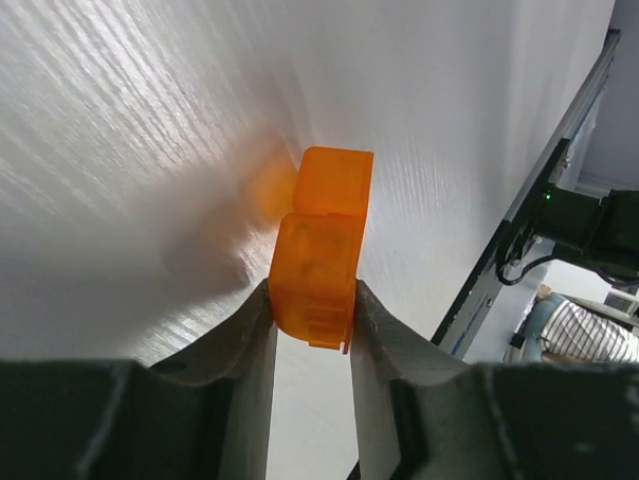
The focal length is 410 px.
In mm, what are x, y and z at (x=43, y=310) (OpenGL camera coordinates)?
(-65, -17, -96)

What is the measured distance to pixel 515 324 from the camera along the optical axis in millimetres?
849

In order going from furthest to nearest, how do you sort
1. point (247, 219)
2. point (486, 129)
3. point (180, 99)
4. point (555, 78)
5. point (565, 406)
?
point (555, 78), point (486, 129), point (247, 219), point (180, 99), point (565, 406)

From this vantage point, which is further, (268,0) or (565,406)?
(268,0)

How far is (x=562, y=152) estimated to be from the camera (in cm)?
51.8

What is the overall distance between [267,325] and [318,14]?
3.94 inches

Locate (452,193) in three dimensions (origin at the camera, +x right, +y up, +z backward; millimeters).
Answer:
(92, 32, -284)

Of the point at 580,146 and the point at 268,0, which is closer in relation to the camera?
the point at 268,0

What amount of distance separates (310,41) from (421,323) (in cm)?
25.9

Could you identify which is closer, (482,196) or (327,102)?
(327,102)

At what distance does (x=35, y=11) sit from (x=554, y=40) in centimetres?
39.6

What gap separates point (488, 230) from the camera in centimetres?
40.1

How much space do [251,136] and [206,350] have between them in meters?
0.068

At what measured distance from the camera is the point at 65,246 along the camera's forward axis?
9.5cm

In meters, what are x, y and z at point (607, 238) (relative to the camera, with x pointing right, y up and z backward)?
(0.310, 0.001, -0.440)

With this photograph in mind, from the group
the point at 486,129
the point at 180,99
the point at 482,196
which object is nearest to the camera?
the point at 180,99

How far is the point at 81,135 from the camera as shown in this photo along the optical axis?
0.293 ft

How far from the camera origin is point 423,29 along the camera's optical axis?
18.2cm

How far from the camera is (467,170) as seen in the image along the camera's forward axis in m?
0.291

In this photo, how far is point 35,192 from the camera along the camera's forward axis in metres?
0.086

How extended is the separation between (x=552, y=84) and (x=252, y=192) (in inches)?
15.16

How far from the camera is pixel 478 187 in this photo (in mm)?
328
